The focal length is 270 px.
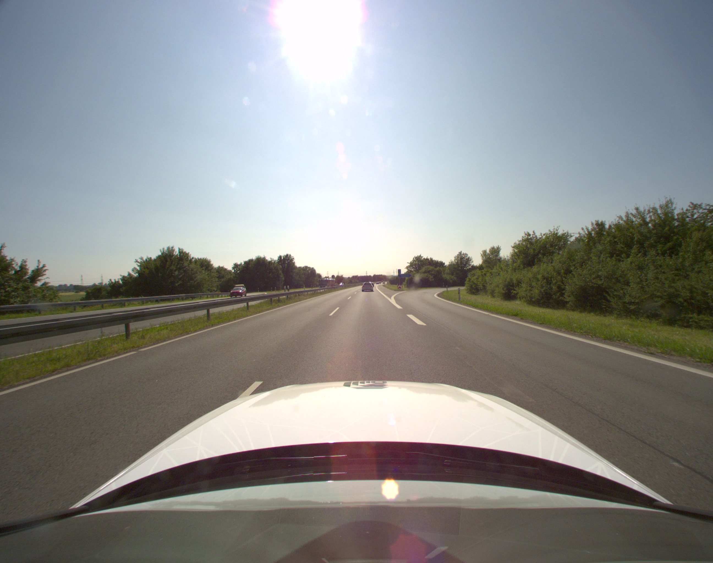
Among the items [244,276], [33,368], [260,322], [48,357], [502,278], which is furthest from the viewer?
[244,276]

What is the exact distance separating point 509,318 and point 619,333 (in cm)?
414

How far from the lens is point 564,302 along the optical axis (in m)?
17.0

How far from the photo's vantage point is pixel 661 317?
443 inches

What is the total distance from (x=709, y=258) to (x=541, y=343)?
38.1 feet

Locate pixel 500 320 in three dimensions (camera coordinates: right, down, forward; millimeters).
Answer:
(5348, 1560, 10272)

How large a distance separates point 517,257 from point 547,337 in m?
21.2

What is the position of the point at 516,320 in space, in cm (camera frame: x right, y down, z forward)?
(604, 156, 1042)

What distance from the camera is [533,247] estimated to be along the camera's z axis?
24.7m

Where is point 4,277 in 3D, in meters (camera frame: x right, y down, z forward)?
(-25.14, -0.18, 18.78)

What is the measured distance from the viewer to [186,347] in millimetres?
6433

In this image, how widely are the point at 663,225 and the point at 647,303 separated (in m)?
7.08

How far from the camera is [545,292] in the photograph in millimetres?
18359

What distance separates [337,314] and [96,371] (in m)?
8.62

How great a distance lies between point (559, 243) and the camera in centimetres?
2652

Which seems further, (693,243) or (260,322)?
(693,243)

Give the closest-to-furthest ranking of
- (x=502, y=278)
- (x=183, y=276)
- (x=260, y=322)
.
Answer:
(x=260, y=322), (x=502, y=278), (x=183, y=276)

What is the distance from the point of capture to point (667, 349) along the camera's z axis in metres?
5.77

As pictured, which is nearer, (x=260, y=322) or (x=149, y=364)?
(x=149, y=364)

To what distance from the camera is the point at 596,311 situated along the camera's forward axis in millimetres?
14637

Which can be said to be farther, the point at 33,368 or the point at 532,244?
the point at 532,244

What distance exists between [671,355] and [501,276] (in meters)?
23.8

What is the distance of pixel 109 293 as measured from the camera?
5088 cm
